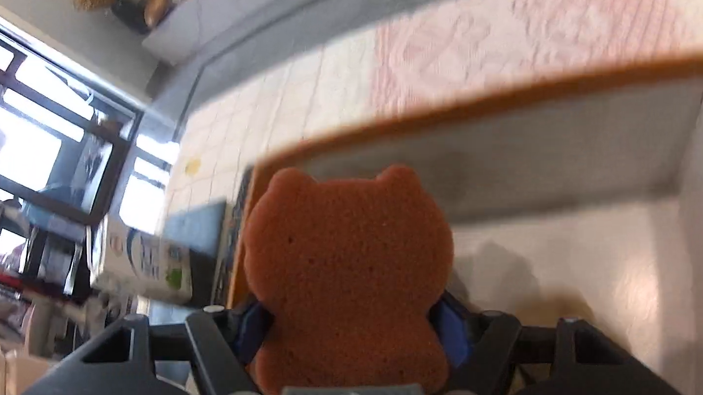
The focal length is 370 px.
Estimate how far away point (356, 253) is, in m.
0.100
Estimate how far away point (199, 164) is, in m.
0.475
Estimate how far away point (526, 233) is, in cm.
20.4
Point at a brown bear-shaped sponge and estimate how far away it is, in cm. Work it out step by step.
Position in the image: (348, 261)
Edges: (249, 283), (447, 278)
Size in the image = √((447 − 249)² + (283 − 278)²) = 198 px
Actual size ≈ 5.7 cm
Depth = focal length × actual size ÷ size in the image = 370 × 5.7 ÷ 198 = 10.7 cm
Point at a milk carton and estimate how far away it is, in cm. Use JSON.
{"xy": [127, 259], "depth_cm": 29.6}
